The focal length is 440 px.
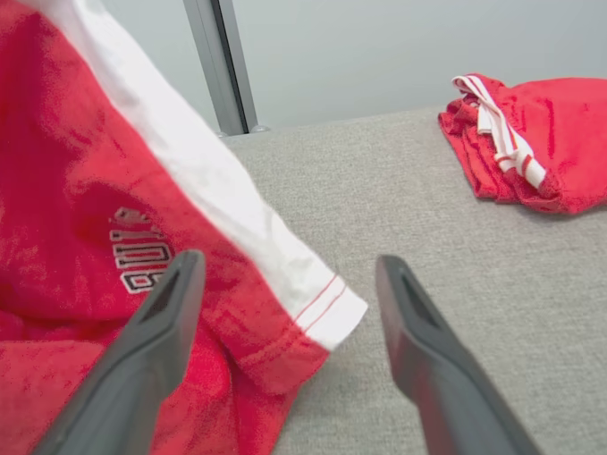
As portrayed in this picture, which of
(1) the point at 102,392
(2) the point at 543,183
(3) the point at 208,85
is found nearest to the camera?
(1) the point at 102,392

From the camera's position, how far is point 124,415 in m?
0.066

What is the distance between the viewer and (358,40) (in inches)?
25.11

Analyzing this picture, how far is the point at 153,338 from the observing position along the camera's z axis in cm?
8.0

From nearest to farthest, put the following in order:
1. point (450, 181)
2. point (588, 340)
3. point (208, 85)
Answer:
point (588, 340) → point (450, 181) → point (208, 85)

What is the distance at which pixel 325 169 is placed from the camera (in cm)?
32.9

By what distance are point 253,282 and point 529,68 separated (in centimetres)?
66.1

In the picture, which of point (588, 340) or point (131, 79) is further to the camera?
point (588, 340)

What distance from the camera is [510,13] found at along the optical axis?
61.1 centimetres

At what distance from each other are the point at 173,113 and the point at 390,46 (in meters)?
0.567

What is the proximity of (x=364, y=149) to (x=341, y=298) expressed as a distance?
0.686 ft

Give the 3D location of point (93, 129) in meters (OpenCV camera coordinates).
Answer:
(-0.070, -0.033, 0.146)

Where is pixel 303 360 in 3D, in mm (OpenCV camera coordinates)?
(0, 49, 160)

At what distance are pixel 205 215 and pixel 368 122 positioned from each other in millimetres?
299

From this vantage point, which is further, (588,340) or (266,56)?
(266,56)

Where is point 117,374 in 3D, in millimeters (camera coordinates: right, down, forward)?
(-31, 24, 72)

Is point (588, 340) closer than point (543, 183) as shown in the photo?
Yes

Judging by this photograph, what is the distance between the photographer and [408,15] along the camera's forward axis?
0.616 meters

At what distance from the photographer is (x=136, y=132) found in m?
0.145

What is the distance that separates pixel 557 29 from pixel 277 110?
0.415m

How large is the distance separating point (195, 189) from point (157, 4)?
0.574 metres

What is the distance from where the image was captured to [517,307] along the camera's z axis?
8.04 inches

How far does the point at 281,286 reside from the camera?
157mm
